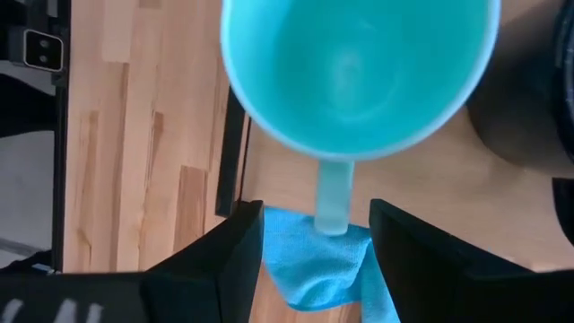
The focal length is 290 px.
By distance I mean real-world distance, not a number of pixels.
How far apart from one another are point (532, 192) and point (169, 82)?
377 mm

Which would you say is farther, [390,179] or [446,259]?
[390,179]

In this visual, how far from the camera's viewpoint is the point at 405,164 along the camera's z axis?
182 mm

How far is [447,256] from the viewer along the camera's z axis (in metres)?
0.064

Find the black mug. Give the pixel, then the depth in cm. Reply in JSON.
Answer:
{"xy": [527, 107], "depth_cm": 11.1}

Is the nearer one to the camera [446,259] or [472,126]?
[446,259]

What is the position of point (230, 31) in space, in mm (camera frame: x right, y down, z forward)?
(-20, -43, 96)

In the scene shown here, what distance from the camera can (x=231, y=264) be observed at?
0.066 m

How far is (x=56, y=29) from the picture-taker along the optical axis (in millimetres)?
382

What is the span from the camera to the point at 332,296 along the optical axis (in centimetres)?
33.2

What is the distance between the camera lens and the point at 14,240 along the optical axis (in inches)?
60.91

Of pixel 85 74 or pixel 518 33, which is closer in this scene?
pixel 518 33

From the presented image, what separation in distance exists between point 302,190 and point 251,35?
11.4cm

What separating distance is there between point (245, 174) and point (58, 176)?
380 mm

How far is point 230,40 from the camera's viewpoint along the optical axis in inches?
3.81

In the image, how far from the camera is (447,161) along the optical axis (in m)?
0.177

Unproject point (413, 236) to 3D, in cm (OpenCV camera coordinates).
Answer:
(3.1, 1.9, 7.5)

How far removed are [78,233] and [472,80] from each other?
525 mm
